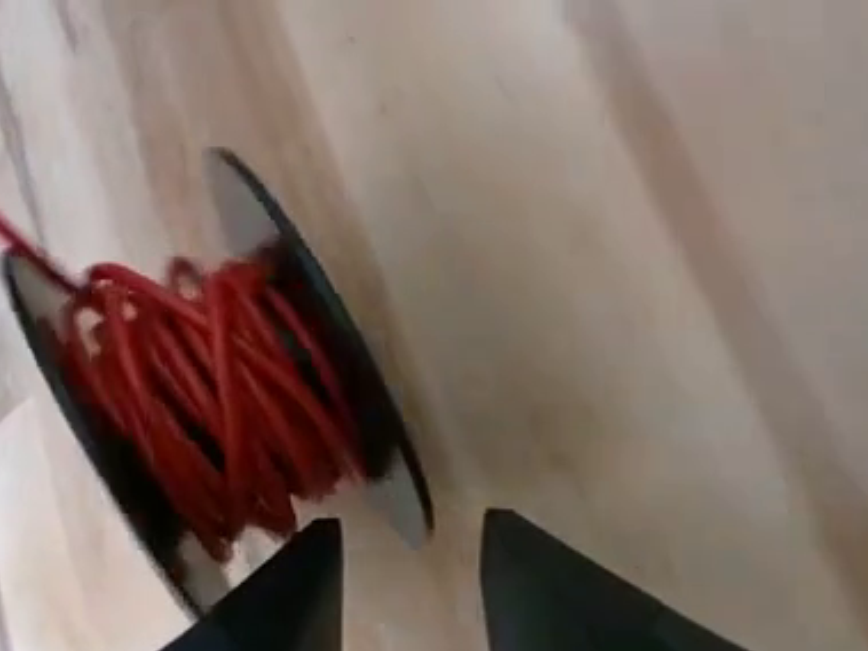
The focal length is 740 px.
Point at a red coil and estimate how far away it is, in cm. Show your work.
Location: (172, 351)
Endpoints: (72, 384), (264, 263)
Apparent span = √((264 − 72)² + (384 − 263)²) = 227 px
Actual span ≈ 3.4 cm
Distance from the camera = focal length × actual span / apparent span = 740 × 3.4 / 227 = 11.1 cm
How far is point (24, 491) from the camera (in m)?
0.23
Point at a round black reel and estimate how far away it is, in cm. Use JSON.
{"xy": [294, 276], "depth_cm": 11.5}
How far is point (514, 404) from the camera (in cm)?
12.3
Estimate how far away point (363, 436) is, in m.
0.12
